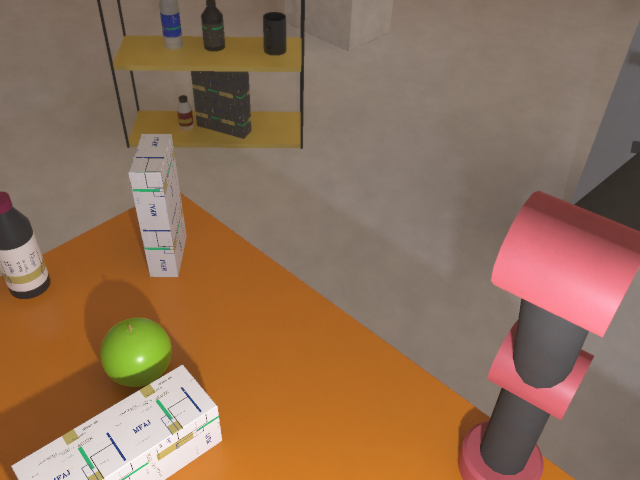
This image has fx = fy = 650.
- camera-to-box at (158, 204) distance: 82.0 cm.
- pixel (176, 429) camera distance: 65.6 cm.
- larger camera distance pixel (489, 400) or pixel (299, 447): Pixel (489, 400).
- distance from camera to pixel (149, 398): 68.2 cm.
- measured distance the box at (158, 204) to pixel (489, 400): 100.4 cm.
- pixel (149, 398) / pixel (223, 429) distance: 10.1 cm.
